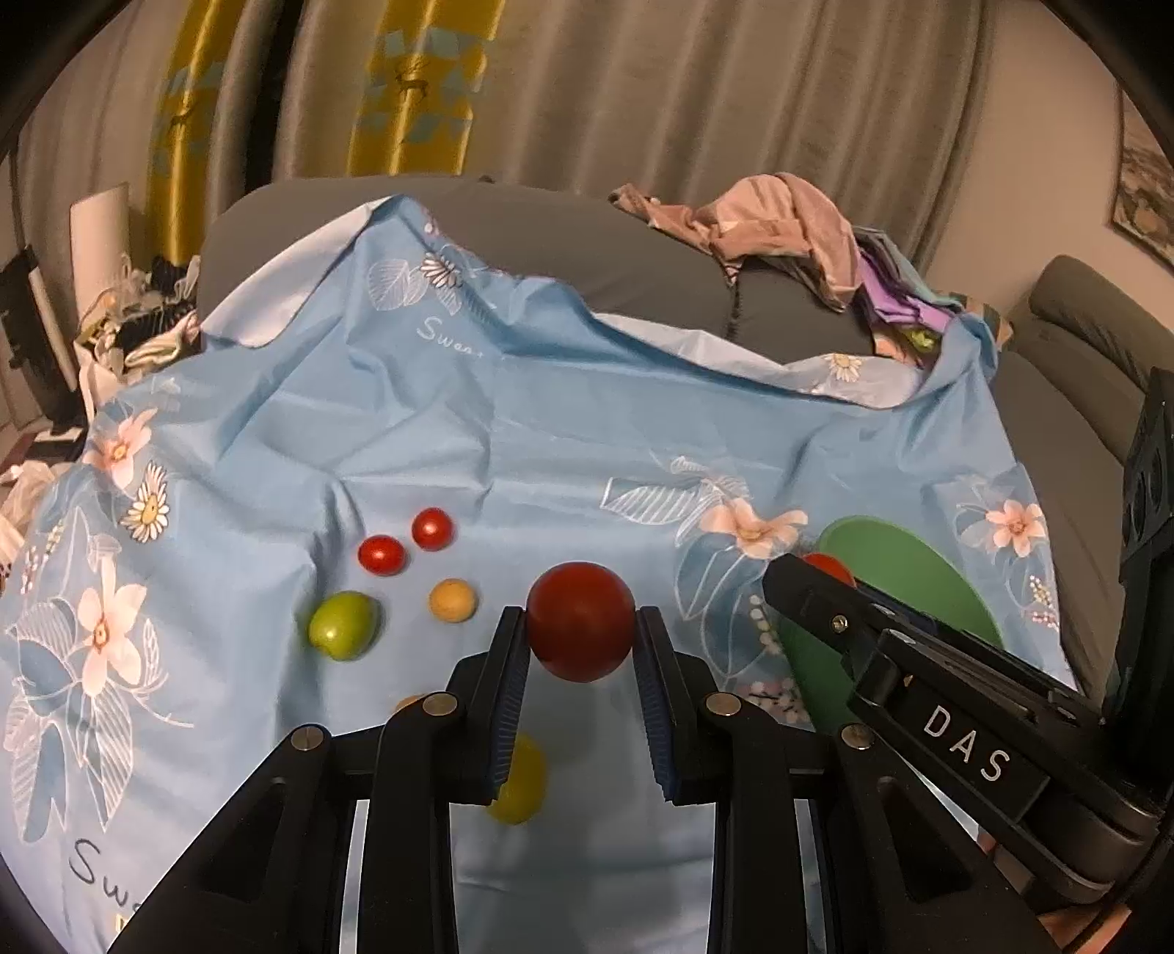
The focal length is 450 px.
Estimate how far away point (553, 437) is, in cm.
40.6
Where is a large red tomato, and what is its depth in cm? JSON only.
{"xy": [580, 588], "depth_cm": 11.1}
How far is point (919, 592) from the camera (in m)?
0.306
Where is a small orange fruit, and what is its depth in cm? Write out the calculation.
Pixel: (452, 600)
Edge pixels: (453, 578), (453, 623)
Apparent span = 623 − 578 = 45 px
Real span ≈ 2.6 cm
Distance = focal length × real span / apparent span = 450 × 2.6 / 45 = 26.0 cm
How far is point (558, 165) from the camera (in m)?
0.769
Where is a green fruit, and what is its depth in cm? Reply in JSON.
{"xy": [342, 626], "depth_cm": 20.6}
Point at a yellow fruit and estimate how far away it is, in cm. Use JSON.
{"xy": [523, 786], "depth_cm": 16.9}
